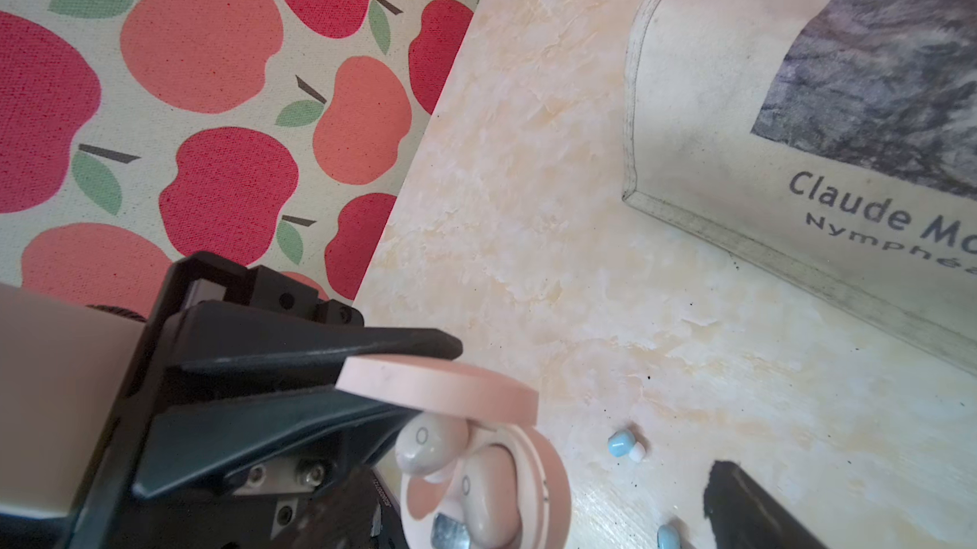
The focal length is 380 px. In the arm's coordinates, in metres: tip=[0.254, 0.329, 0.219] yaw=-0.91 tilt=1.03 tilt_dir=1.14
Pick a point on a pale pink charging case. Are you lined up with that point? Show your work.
Pale pink charging case: at (537, 533)
Going straight down, the gripper lands at: (539, 487)
Offset right in the image ≈ 0.000 m
Offset up in the image ≈ -0.009 m
Image right, in the arm's axes = (cos(yaw), sin(yaw)) = (cos(-0.91), sin(-0.91)) = (0.614, -0.790)
Image up, in the arm's axes = (-sin(yaw), cos(yaw)) = (0.790, 0.614)
Move = offset right × image right + offset up × image up = 0.000 × (0.614, -0.790) + (-0.009) × (0.790, 0.614) = (-0.007, -0.006) m
Target = tip + move = (0.254, 0.329) + (-0.007, -0.006) = (0.247, 0.323) m
Distance to move = √((-0.007)² + (-0.006)²) = 0.009 m
Lined up (within 0.02 m)? 0.009 < 0.02, so yes
